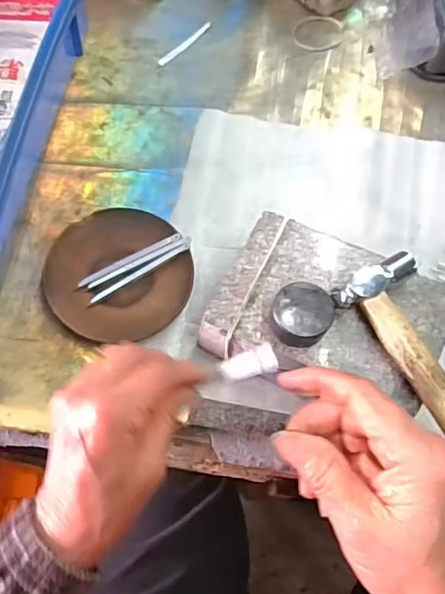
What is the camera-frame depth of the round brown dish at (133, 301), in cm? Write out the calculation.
Edge pixels: (40, 279), (194, 278)
Physical size across the view ≈ 12.3 cm
Apparent size = √((194 - 40)² + (279 - 278)²) = 154 px
Focal length ≈ 520 px
Distance = focal length × physical size / apparent size = 520 × 12.3 / 154 = 41.5 cm
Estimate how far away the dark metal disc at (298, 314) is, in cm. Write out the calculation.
Edge pixels: (268, 314), (335, 314)
Physical size across the view ≈ 4.3 cm
Apparent size = 335 - 268 = 67 px
Distance = focal length × physical size / apparent size = 520 × 4.3 / 67 = 33.4 cm
